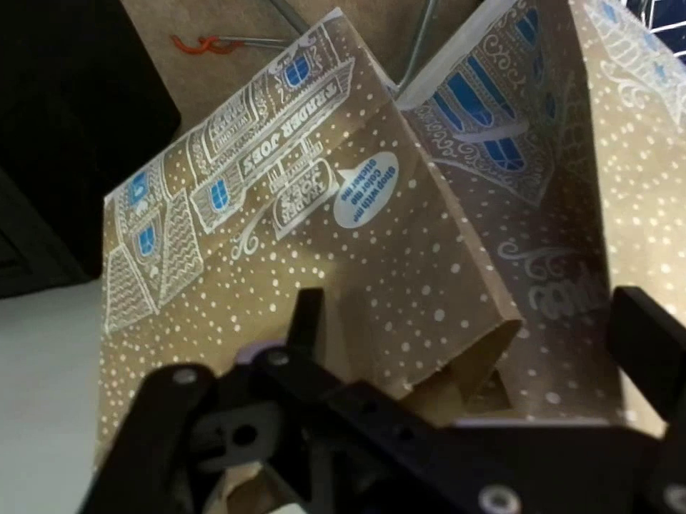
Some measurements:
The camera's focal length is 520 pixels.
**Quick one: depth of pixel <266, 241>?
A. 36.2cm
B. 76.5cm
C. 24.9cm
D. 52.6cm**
A.

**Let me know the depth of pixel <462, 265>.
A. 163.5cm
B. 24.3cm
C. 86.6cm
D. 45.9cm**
B.

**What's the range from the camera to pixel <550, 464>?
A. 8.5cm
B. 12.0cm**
A.

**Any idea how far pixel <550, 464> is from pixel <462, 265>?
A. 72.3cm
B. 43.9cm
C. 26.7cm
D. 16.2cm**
D.

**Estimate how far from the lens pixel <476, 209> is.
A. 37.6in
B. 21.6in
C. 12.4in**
C.

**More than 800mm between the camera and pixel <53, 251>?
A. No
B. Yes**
B.

